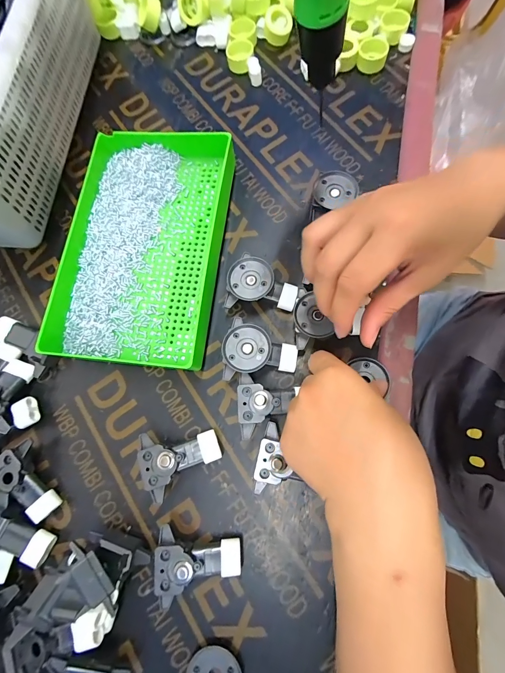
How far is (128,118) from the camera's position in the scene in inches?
15.38

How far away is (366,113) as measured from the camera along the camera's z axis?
1.127ft

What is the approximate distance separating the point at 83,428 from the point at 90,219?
21.3 cm

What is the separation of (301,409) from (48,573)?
252 millimetres

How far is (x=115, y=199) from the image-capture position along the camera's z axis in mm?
326

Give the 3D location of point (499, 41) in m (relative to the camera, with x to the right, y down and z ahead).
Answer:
(0.533, -0.633, 0.628)

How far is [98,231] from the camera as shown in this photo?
32.2 cm

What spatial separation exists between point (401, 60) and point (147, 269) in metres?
0.390

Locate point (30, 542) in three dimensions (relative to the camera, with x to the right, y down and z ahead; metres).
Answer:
(-0.188, 0.177, 0.264)

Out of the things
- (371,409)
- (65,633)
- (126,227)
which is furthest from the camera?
(126,227)

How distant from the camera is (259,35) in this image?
0.392 metres

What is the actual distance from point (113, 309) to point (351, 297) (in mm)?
236

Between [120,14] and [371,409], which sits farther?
[120,14]

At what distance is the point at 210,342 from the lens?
0.300 m

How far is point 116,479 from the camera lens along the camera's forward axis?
28.1 cm

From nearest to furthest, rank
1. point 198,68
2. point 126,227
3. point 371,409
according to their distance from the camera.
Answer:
point 371,409 < point 126,227 < point 198,68

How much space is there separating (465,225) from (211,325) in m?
0.220

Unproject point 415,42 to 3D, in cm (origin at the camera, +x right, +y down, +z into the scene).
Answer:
(19.4, -34.8, 35.2)

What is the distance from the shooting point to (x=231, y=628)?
237 mm

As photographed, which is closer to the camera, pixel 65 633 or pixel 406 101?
pixel 65 633

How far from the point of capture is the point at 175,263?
0.314m

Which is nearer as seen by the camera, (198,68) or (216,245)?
(216,245)

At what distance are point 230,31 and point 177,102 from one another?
0.367 feet
